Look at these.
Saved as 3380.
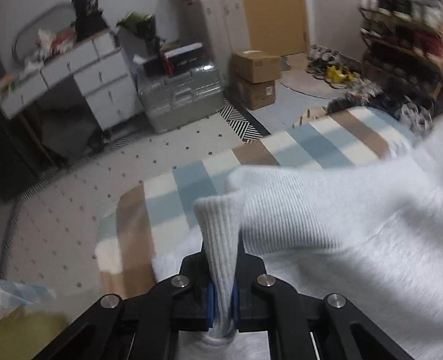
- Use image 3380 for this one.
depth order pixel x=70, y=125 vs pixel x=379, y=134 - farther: Pixel x=70, y=125.
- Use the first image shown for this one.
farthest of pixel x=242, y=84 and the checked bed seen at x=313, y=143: Pixel x=242, y=84.
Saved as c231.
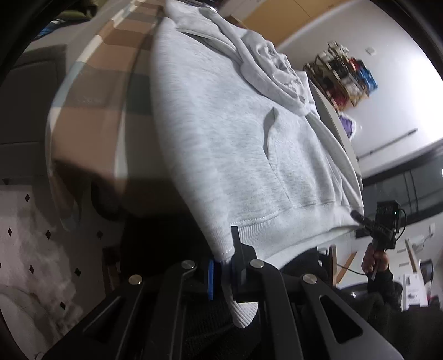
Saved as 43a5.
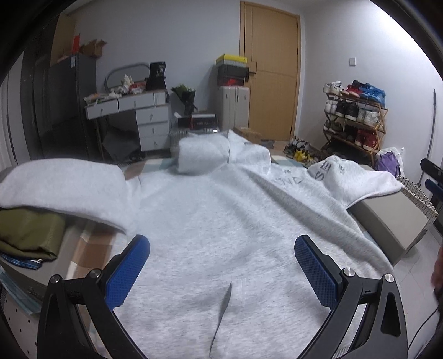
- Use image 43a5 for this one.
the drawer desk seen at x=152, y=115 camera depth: 153 cm.
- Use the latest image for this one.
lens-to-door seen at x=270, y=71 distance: 188 cm.
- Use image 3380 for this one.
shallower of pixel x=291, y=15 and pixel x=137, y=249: Pixel x=137, y=249.
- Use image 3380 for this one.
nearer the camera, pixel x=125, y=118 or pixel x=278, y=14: Pixel x=125, y=118.
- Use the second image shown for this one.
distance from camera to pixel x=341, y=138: 42 cm.
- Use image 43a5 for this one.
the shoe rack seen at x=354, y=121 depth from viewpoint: 109 cm.
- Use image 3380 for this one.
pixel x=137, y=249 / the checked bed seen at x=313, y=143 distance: 37 cm.
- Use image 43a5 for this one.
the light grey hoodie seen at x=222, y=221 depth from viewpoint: 23 cm.
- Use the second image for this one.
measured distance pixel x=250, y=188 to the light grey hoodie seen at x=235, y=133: 6 cm.
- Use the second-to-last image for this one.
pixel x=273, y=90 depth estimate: 23 cm.
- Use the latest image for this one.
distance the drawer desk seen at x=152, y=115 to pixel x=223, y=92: 74 cm.
